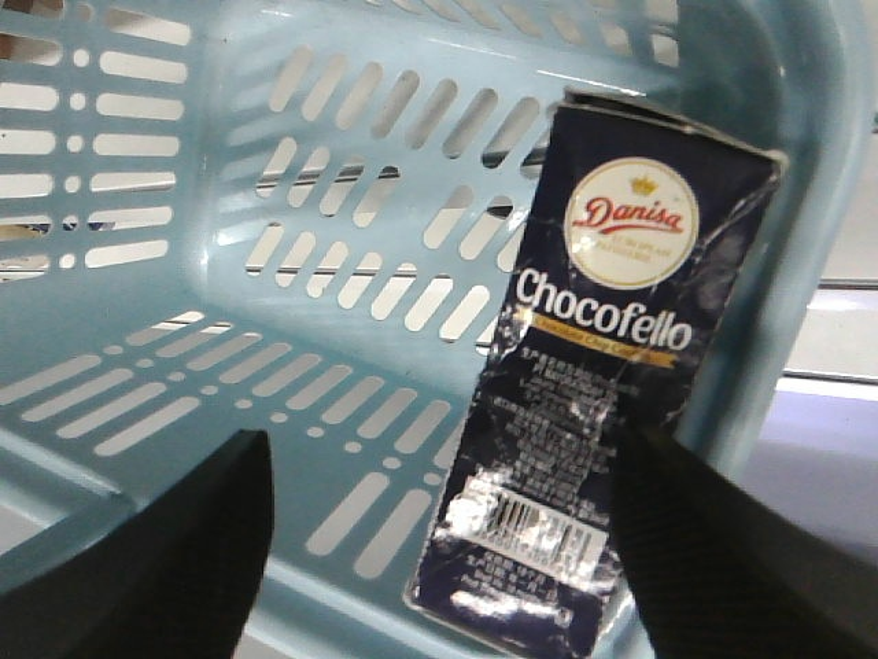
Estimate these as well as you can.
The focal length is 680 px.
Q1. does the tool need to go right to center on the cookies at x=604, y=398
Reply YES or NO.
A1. YES

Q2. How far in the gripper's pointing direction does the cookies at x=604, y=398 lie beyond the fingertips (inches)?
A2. 0.4 in

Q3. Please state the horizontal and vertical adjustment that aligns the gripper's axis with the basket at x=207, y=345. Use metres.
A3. 0.104 m left, 0.057 m down

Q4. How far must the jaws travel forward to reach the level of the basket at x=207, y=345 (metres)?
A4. 0.183 m

